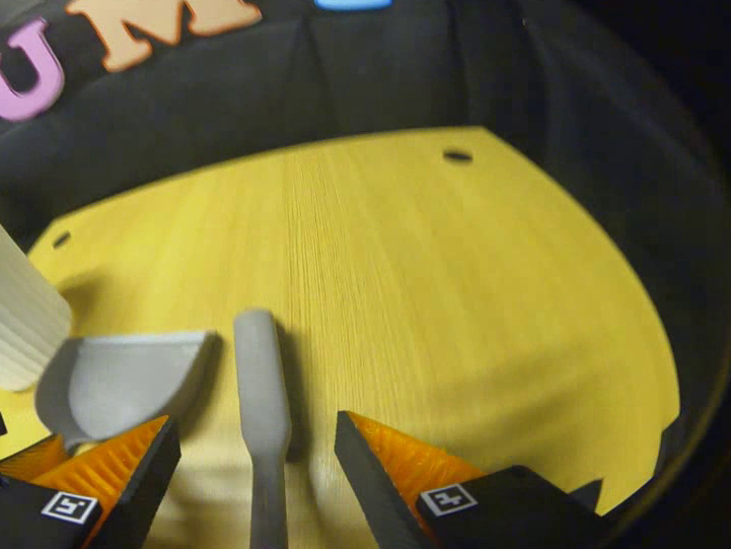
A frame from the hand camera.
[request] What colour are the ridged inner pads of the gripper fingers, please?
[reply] The ridged inner pads are orange.
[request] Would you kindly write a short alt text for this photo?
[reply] A two-fingered gripper reaches over a wooden surface holding a grey scoop and a long grey tool.
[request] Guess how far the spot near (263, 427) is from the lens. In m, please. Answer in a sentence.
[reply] I'd estimate 0.165 metres.
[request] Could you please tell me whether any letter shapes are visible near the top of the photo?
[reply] Yes, there are letter shapes near the top left.
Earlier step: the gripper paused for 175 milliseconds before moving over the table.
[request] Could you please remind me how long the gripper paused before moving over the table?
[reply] 175 milliseconds
